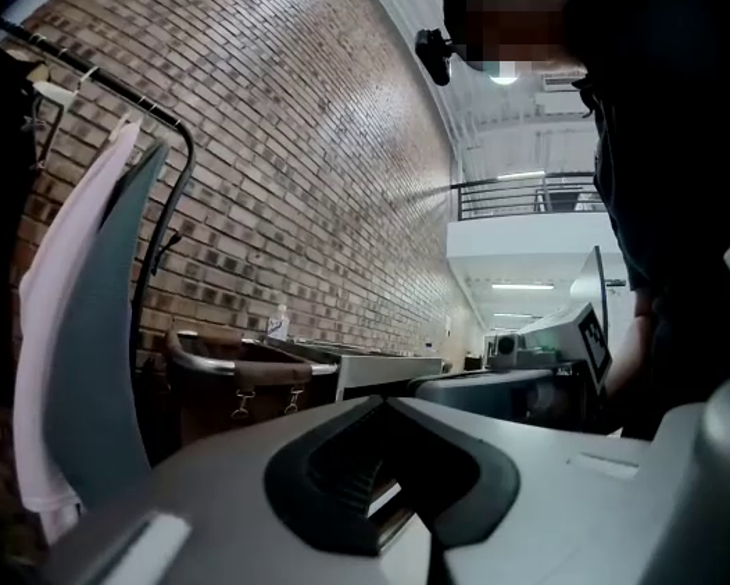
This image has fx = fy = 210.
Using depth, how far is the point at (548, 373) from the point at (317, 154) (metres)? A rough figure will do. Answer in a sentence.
distance from the point at (548, 373) to the point at (317, 154) is roughly 1.2 m
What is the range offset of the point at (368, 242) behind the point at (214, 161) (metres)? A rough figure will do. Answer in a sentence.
Compared with the point at (214, 161), the point at (368, 242) is farther from the lens by 0.8 m.
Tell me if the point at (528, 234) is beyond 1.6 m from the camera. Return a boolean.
true
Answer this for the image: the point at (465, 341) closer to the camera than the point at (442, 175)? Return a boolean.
false
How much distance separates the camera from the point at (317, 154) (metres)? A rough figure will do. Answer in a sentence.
The estimated depth of the point at (317, 154) from the camera is 1.0 m.
